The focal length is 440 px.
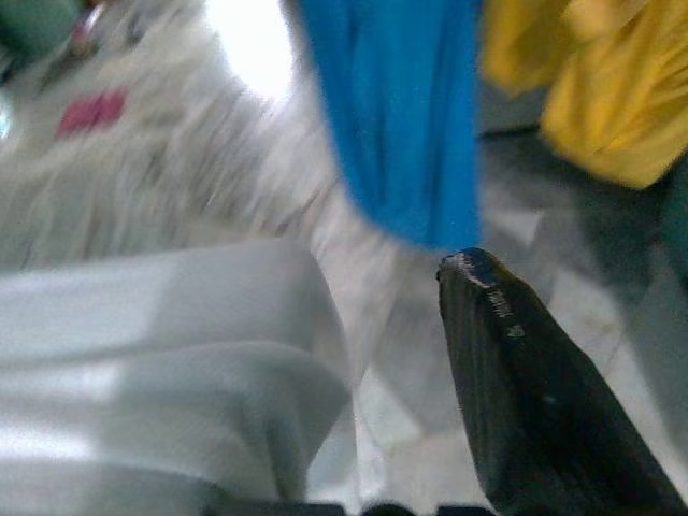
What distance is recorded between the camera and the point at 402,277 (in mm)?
964

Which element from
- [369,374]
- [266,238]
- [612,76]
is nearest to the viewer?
[612,76]

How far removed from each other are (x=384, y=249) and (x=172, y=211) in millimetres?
625

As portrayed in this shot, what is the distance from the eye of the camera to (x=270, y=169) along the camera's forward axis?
1.26 meters

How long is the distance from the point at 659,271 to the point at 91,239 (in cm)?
138.8

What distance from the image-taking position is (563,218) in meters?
0.97

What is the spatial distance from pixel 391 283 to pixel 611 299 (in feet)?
1.43

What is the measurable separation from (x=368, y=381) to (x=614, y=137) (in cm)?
60.0

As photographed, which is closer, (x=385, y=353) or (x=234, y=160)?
(x=385, y=353)

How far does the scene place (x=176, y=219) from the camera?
120.4cm

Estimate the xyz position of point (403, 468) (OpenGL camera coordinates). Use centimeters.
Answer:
(10.3, -37.3, -75.9)

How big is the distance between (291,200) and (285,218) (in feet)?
0.21

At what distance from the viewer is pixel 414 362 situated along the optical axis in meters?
0.86

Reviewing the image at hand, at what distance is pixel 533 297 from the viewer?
0.07 metres

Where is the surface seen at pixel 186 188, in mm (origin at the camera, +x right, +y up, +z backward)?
(-463, 192, -1279)

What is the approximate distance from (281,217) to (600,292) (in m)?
0.75

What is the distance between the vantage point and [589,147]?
0.72 meters

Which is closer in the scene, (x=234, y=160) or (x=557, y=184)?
(x=557, y=184)

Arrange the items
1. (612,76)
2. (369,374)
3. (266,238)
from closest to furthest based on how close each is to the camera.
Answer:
(612,76) → (369,374) → (266,238)

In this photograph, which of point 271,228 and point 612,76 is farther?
point 271,228

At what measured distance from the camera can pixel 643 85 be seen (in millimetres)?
611

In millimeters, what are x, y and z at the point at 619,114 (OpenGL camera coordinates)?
(416, 211, -657)

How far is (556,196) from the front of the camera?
1.01m
